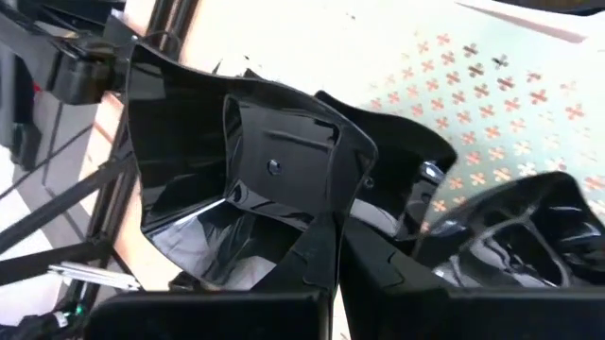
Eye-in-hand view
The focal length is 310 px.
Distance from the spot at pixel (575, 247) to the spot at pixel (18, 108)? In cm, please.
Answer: approx 105.9 cm
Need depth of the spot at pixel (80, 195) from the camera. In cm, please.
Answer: About 51.2 cm from the camera.
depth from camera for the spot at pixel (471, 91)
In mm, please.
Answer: The camera is 163 mm from the spot at pixel (471, 91).
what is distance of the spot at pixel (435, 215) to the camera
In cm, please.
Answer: I'd say 17.5 cm.
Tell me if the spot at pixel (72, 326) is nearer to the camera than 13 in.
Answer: No
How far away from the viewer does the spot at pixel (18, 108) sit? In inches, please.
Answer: Somewhere near 29.6 in.
